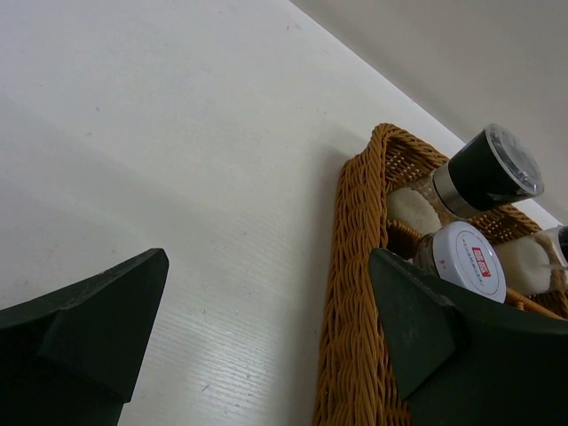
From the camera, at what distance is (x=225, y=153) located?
11.58 inches

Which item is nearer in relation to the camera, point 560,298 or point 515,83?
point 560,298

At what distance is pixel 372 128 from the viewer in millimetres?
437

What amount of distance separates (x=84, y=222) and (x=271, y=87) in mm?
238

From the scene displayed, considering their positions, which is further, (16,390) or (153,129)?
(153,129)

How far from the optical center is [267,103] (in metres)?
0.35

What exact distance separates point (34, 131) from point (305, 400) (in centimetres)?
25.2

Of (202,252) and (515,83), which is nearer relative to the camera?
(202,252)

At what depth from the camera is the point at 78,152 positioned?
22.9cm

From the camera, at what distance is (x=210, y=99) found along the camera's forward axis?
31.3 cm

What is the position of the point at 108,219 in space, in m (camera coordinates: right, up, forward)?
(-0.108, -0.001, 0.220)

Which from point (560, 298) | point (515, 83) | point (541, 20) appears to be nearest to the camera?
point (560, 298)

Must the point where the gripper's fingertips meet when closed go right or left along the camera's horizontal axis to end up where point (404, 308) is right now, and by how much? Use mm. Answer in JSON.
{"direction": "right", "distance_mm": 44}

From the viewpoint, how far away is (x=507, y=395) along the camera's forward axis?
61 millimetres

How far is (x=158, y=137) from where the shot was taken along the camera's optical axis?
0.27m

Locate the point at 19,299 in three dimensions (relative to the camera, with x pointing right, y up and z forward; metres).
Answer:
(-0.134, -0.042, 0.178)

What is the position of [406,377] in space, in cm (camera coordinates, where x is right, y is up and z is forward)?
(4.0, -4.9, 10.6)

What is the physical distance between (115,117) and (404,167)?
0.28 m

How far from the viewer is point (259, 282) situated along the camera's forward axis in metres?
0.26

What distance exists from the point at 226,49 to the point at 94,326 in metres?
0.33

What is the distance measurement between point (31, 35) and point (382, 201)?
0.945 ft

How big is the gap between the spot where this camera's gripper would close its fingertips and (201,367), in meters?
0.10

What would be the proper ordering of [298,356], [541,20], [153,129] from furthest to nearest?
[541,20]
[153,129]
[298,356]

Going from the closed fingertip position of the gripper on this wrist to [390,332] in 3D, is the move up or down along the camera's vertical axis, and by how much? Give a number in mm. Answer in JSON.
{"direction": "down", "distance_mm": 24}

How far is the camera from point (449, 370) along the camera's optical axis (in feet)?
0.26

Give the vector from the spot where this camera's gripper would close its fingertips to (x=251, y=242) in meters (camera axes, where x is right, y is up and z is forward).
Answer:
(-0.015, -0.003, 0.119)

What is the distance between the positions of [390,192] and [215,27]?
250mm
